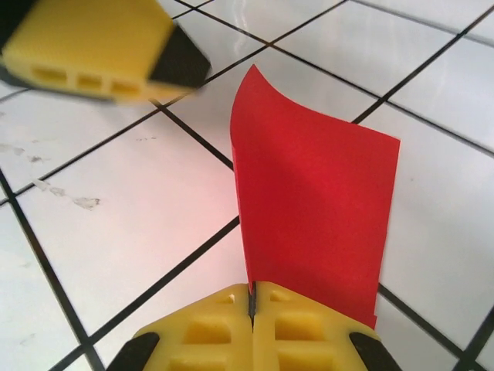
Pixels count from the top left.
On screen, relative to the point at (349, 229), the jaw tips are lower.
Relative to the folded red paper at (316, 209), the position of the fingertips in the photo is lower.
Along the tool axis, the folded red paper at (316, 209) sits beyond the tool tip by 6 cm.
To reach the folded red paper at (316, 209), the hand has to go right.
